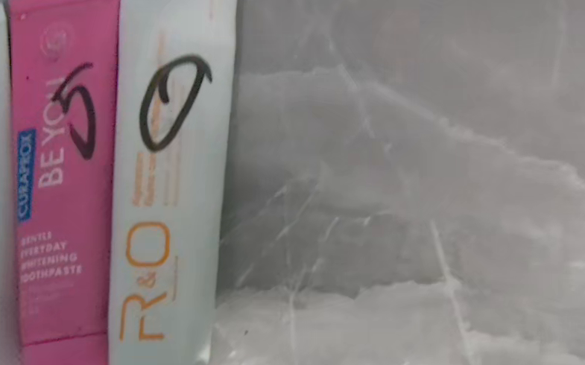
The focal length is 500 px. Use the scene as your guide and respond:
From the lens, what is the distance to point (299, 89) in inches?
7.76

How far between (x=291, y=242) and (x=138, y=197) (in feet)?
0.184

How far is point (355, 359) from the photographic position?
0.180 meters

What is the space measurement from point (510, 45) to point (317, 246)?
0.349 feet

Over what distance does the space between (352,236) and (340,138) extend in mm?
36

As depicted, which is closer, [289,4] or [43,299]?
[43,299]

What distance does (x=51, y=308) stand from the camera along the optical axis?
0.165m

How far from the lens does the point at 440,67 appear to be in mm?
193

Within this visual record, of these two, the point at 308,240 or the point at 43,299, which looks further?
the point at 308,240

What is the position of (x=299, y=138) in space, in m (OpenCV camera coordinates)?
(0.003, -0.016, 0.194)

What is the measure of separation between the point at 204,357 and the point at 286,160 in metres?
0.072

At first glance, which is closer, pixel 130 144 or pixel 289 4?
pixel 130 144

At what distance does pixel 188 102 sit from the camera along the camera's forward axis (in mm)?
181

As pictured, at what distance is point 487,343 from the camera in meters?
0.176

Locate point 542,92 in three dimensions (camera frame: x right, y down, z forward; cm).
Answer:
(9.8, -3.3, 18.7)

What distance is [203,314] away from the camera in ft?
0.553

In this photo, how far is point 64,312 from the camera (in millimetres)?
165
